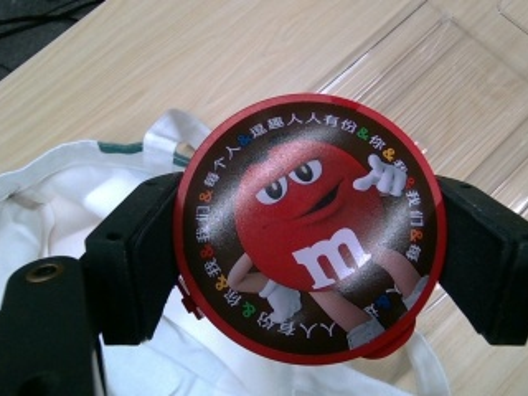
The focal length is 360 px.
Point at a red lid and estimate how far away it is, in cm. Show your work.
Position in the image: (311, 215)
Edge pixels: (175, 229), (444, 229)
Apparent span = 444 − 175 = 269 px
Actual span ≈ 6.2 cm
Depth = focal length × actual span / apparent span = 360 × 6.2 / 269 = 8.3 cm
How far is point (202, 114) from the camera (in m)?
0.346
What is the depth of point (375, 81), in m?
0.347
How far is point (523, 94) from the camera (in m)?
0.339
